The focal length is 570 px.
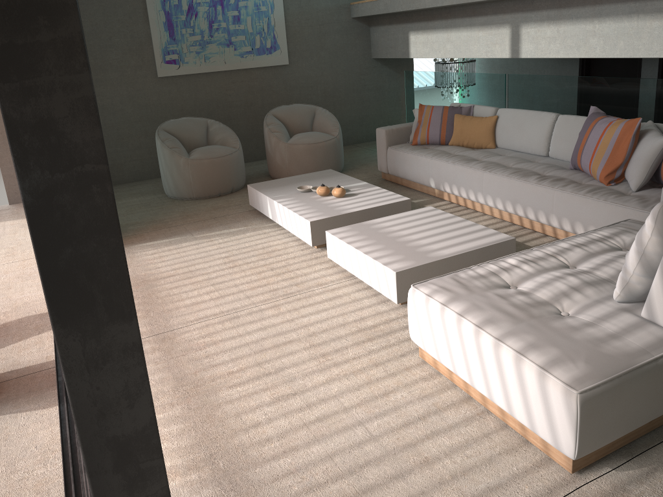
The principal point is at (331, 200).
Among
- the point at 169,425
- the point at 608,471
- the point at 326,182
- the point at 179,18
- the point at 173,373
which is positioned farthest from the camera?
the point at 179,18

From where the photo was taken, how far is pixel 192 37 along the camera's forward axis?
702 centimetres

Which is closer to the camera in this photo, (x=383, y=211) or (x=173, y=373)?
(x=173, y=373)

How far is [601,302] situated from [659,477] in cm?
69

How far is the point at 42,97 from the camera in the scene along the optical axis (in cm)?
79

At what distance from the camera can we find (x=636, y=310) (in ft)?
7.70

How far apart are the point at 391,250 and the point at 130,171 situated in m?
4.56

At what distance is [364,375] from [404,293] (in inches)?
27.6

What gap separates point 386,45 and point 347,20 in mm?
666

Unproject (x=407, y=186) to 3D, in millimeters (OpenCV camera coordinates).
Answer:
(777, -148, 5845)

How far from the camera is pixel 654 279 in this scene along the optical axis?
222 cm

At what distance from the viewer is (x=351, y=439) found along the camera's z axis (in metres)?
2.30

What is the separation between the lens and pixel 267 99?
25.1 ft

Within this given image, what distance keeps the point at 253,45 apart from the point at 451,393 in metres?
5.83

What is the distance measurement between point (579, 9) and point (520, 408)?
405 cm

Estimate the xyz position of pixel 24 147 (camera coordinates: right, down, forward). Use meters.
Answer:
(-0.43, -0.07, 0.80)

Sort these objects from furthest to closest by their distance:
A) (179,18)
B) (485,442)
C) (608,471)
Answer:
(179,18)
(485,442)
(608,471)

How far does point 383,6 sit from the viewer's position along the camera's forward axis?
7.18 meters

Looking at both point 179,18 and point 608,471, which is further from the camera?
point 179,18

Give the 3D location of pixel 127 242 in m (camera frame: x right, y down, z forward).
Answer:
(-1.74, 0.36, 4.86)

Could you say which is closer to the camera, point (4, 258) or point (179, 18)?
point (4, 258)

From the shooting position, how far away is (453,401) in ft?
8.13

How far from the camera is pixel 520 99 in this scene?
6.50 meters
